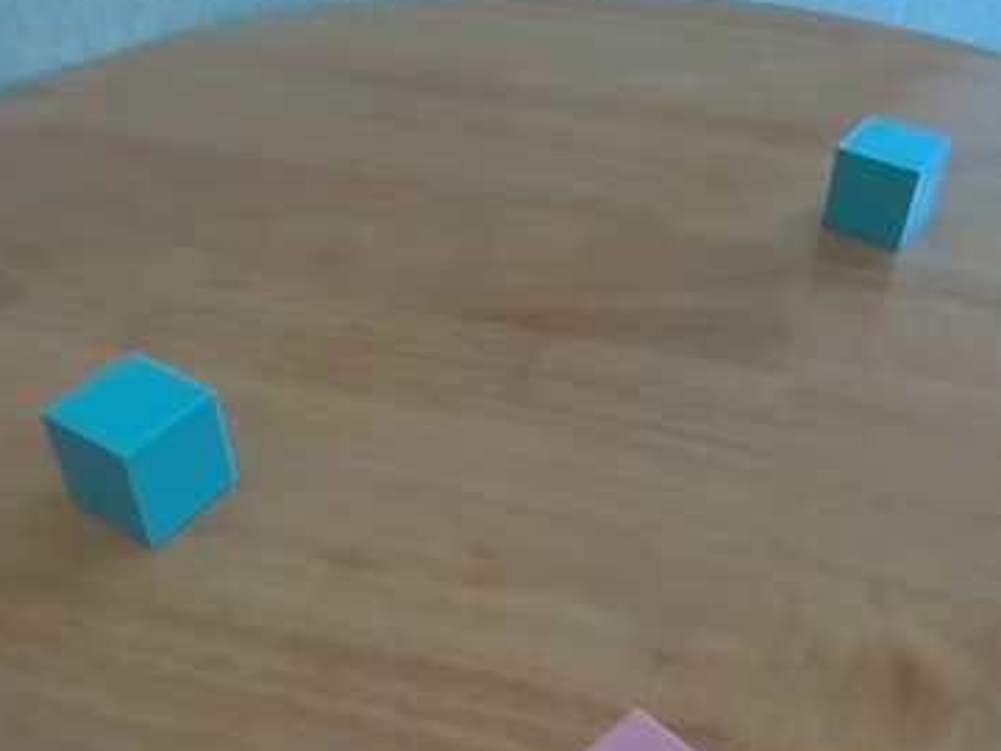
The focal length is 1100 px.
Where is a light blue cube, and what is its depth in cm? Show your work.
Position in the image: (140, 438)
Edge pixels: (95, 373), (191, 516)
Size in pixels = √((191 − 95)² + (516 − 373)²) = 172 px
True size ≈ 4.2 cm
Depth = focal length × true size / size in pixels = 1100 × 4.2 / 172 = 26.9 cm
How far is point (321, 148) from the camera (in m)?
0.426
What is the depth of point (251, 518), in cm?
27.9
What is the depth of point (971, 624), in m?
0.258
